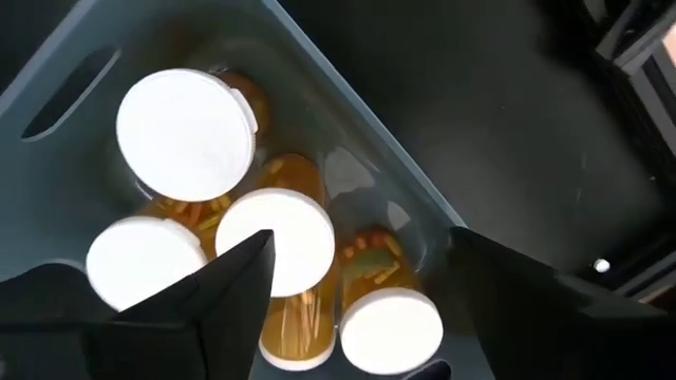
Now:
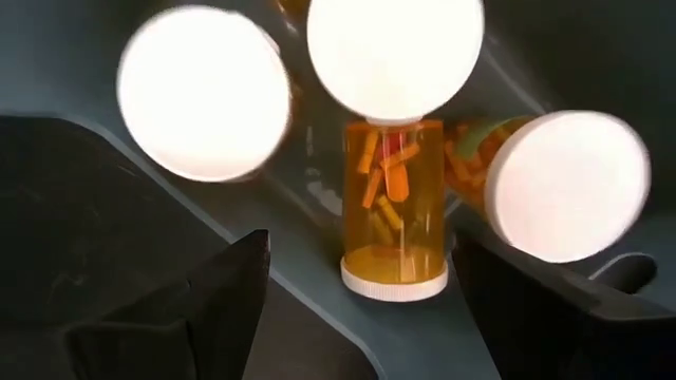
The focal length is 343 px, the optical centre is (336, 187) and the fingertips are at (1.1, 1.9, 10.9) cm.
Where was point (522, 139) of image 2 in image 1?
[365, 305]
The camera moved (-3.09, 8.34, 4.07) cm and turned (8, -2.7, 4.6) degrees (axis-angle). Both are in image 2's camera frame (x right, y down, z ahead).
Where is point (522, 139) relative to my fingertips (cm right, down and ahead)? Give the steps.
In image 1: (365, 305)
Lens distortion: small
With the camera's turn undone = (365, 305) rotated by (-8, 2.7, -4.6) degrees = (396, 359)
Disparity in y = 359 − 139 = 220 px
Pixels from centre = 359 − 187 = 172 px
Depth = (focal length × move down − pixels from centre × move ahead) ÷ disparity = (343 × 8.34 − 172 × 4.07) ÷ 220 = (2860.62 − 700.04) ÷ 220 = 2160.58 ÷ 220 = 9.8 cm
Right of the camera = (x − centre x) × depth ÷ focal length = (522 − 336) × 9.8 ÷ 343 = 5.3 cm
Down from the camera = (y − centre y) × depth ÷ focal length = (139 − 187) × 9.8 ÷ 343 = -1.4 cm
Offset = (right, down, depth) − fingertips = (5.3, -1.4, 9.8) − (1.1, 1.9, 10.9) = (4.2, -3.3, -1.1) cm
Would the fingertips close on that exact spot? no
